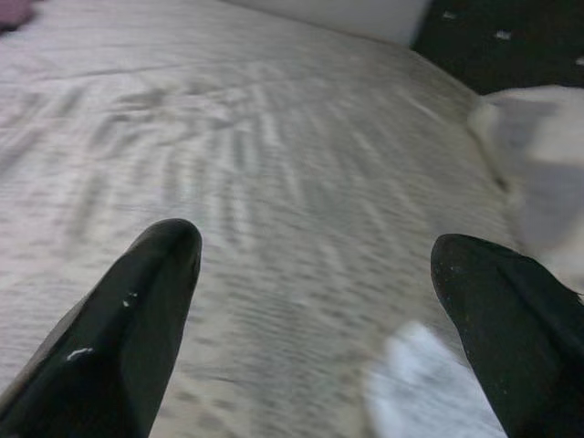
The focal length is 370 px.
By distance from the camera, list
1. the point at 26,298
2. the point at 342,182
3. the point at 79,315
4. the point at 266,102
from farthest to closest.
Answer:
the point at 266,102 → the point at 342,182 → the point at 26,298 → the point at 79,315

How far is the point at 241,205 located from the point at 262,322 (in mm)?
130

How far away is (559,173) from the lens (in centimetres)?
43.5

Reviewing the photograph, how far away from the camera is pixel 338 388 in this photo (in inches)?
8.91

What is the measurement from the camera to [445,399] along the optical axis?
209 millimetres

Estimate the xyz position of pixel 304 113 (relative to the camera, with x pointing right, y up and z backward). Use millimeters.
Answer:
(14, 165, -578)

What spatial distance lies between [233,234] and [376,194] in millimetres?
194

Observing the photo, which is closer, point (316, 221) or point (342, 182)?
point (316, 221)

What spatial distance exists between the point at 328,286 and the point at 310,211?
98 mm

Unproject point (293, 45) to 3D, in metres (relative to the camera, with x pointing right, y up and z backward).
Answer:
(-0.005, 0.443, -0.937)

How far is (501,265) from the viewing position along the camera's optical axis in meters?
0.076

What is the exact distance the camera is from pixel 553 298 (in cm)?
6.5

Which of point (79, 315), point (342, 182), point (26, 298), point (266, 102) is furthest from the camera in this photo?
point (266, 102)

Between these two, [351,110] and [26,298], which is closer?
[26,298]

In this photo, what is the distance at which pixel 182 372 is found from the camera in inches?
8.23

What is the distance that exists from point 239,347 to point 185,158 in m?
0.228

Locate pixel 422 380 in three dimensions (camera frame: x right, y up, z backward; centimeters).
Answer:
(7.3, -9.2, -21.3)

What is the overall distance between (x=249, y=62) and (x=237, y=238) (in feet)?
1.710

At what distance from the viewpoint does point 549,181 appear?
0.444 metres

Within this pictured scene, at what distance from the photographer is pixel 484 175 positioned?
58.5 centimetres

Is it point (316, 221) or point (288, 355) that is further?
point (316, 221)

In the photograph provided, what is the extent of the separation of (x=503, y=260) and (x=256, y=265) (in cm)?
22.6

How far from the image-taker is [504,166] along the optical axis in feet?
1.892
